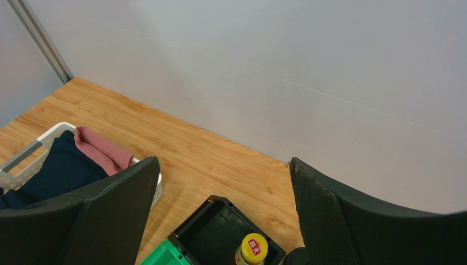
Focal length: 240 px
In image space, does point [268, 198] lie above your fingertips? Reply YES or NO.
NO
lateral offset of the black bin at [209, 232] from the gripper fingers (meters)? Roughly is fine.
Left: 0.04 meters
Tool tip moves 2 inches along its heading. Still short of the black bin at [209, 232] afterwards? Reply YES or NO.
YES
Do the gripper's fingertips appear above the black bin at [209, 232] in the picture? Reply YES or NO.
YES
